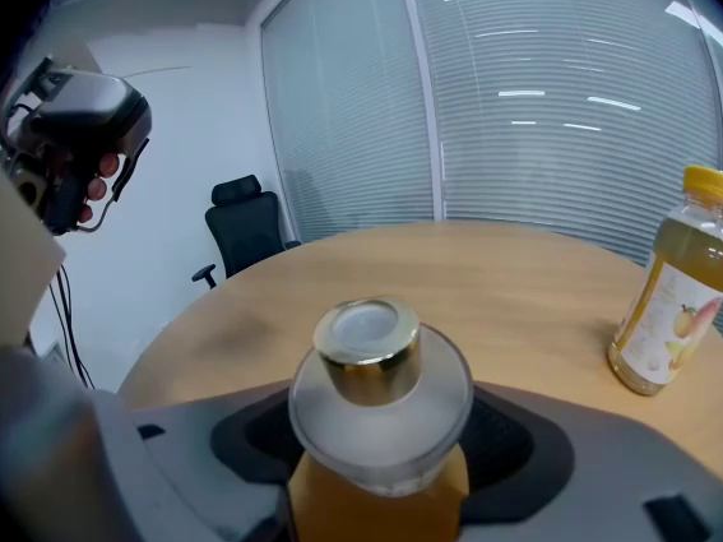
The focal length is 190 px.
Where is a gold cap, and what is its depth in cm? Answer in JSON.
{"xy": [367, 341], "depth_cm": 5.5}
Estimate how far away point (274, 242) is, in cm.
122.0
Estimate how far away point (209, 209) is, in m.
0.98
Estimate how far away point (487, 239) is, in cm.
43.3
